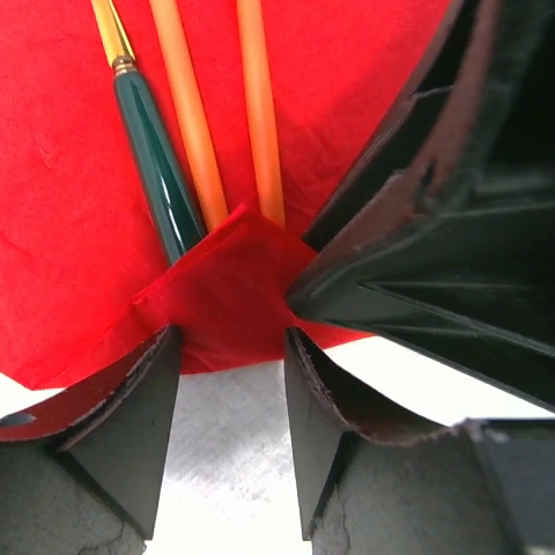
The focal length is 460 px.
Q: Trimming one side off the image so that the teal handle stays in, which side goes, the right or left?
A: right
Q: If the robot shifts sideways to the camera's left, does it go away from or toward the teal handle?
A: toward
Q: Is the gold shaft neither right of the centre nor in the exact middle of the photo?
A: yes
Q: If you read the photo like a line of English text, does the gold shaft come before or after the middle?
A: before
